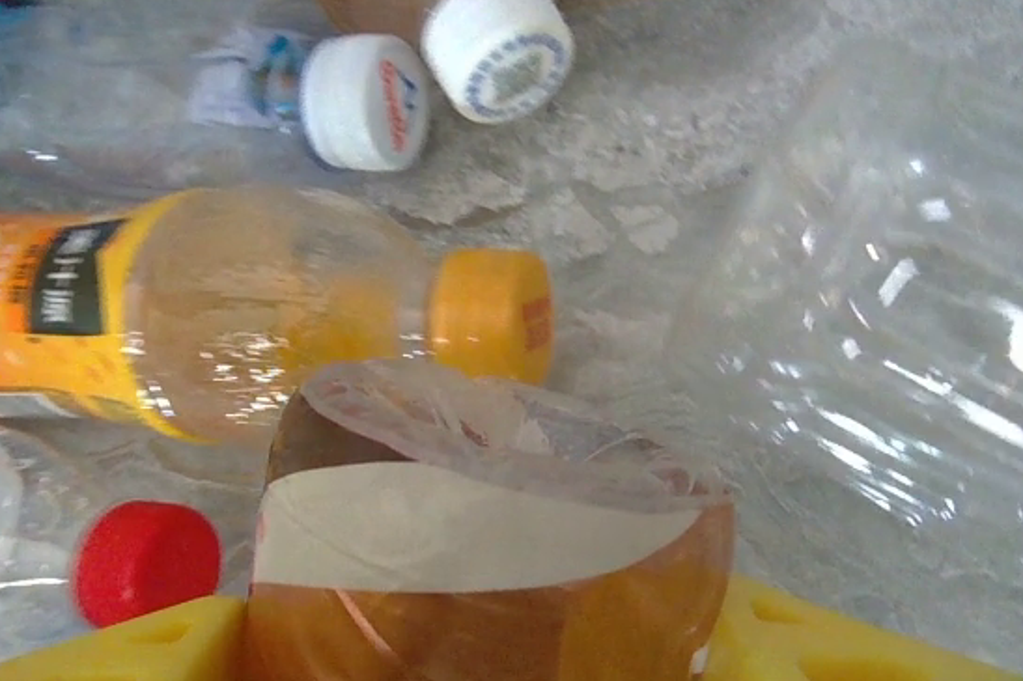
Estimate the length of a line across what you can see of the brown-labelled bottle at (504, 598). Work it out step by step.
Actual size ≈ 4.7 cm
Edges: (255, 571), (715, 622)
Size in the image = √((715 - 255)² + (622 - 571)²) = 463 px
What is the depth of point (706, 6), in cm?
18.0
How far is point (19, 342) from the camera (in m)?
0.173
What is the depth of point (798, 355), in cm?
15.7
